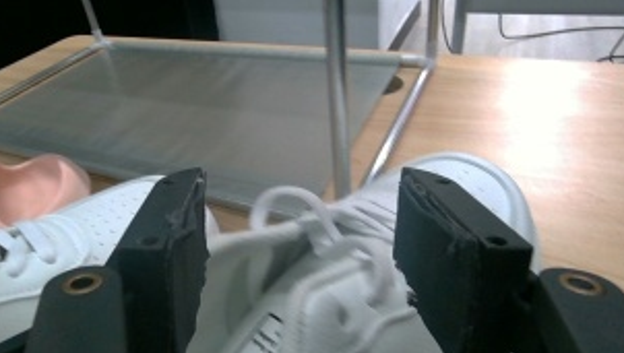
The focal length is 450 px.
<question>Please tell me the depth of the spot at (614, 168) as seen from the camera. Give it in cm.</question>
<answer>around 32.3 centimetres</answer>
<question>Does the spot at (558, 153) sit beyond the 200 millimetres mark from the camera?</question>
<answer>yes</answer>
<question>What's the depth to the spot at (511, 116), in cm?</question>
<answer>around 38.5 centimetres</answer>
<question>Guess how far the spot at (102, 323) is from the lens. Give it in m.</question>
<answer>around 0.057 metres</answer>
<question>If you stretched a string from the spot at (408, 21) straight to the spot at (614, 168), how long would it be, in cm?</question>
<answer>around 202.9 centimetres</answer>
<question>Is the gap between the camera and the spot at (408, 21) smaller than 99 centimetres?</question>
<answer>no</answer>
